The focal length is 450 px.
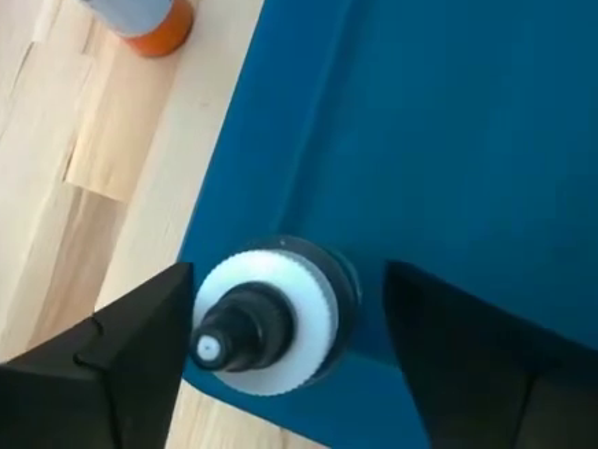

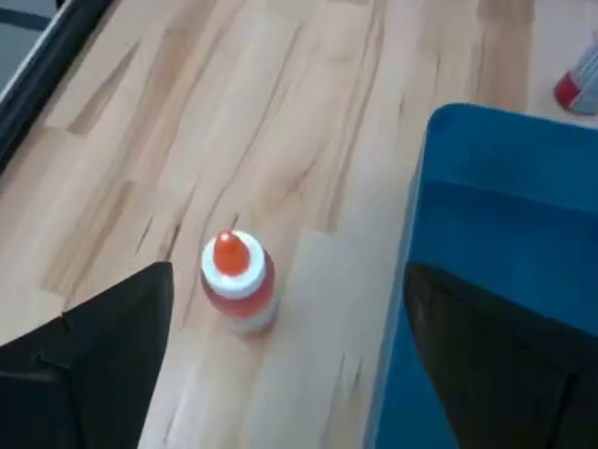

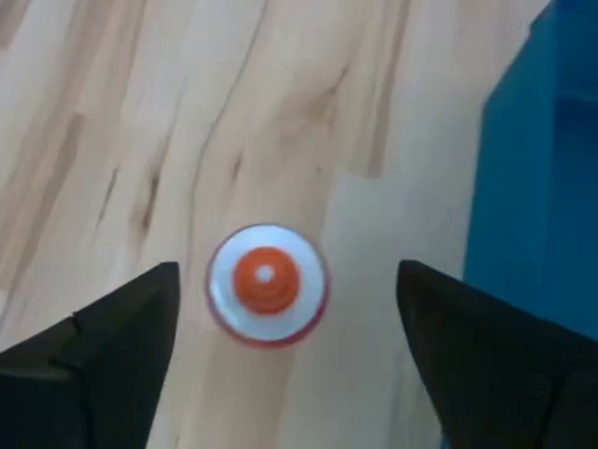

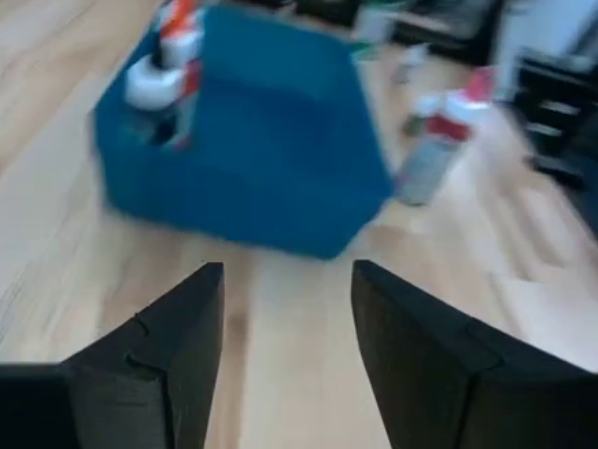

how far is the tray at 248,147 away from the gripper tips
Approximately 28.8 cm.

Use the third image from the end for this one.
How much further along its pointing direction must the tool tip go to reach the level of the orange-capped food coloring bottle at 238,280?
Looks like 6.7 cm.

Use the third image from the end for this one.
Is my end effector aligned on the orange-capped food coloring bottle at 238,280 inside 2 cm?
No

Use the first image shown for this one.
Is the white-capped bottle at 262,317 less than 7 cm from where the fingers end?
Yes

